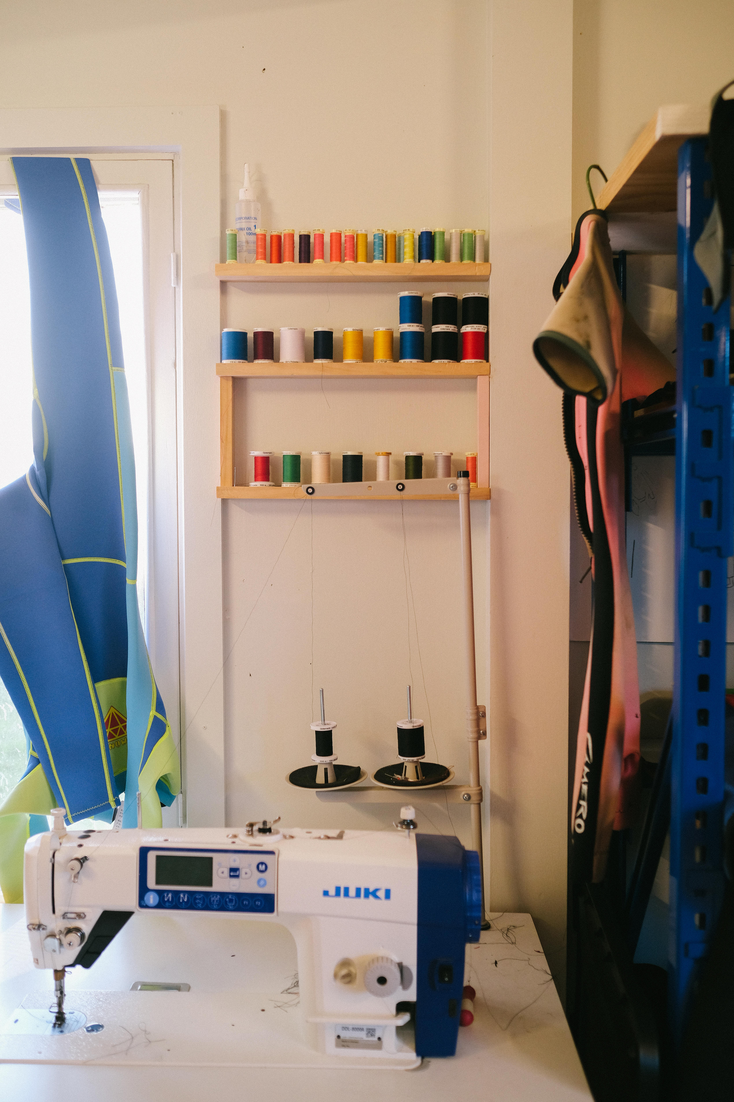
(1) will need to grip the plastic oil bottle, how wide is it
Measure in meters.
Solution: 0.04 m
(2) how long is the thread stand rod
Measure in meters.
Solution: 0.67 m
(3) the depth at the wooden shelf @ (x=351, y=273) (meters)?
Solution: 1.59 m
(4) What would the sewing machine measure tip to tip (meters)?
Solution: 0.57 m
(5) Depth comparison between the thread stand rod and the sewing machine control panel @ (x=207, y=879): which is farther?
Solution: the thread stand rod
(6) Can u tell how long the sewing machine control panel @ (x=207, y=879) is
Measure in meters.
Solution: 0.17 m
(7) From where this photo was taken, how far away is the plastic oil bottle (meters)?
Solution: 1.59 m
